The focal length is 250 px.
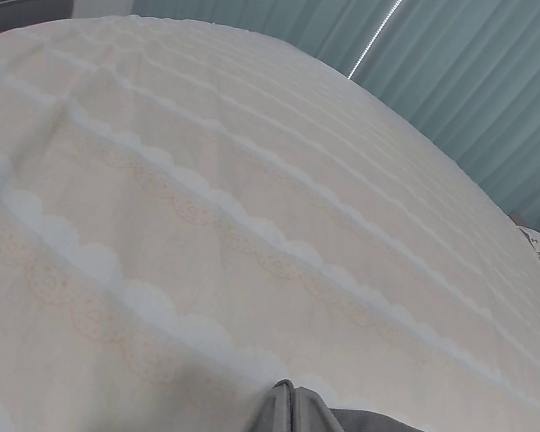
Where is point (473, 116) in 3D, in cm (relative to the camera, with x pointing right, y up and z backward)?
(109.0, 60.7, -109.7)

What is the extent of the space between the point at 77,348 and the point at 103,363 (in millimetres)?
12

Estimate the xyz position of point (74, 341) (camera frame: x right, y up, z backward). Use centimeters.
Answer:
(-7.6, -4.3, -7.2)

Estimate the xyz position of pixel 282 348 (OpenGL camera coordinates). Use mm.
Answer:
(5, -61, -104)

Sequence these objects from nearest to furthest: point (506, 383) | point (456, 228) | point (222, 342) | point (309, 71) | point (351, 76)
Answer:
point (222, 342)
point (506, 383)
point (456, 228)
point (309, 71)
point (351, 76)

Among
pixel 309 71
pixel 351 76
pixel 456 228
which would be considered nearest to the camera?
pixel 456 228

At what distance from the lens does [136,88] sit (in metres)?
0.216

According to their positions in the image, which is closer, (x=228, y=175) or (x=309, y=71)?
(x=228, y=175)

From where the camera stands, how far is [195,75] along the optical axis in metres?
0.289

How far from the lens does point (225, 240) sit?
5.33 inches

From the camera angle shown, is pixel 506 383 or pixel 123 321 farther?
pixel 506 383

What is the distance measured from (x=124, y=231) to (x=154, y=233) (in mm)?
15

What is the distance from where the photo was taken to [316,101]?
41.3 cm

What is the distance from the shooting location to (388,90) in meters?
1.246

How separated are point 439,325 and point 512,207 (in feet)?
5.872

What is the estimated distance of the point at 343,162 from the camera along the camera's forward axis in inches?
10.84

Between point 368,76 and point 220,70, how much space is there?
4.082 ft

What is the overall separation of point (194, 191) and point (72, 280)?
0.274 ft

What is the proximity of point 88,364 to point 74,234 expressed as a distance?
2.39 inches

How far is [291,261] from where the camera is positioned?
0.472 feet

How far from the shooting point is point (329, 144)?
295mm

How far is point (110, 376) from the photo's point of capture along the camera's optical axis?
0.070 meters

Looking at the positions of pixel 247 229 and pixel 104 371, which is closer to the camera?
pixel 104 371
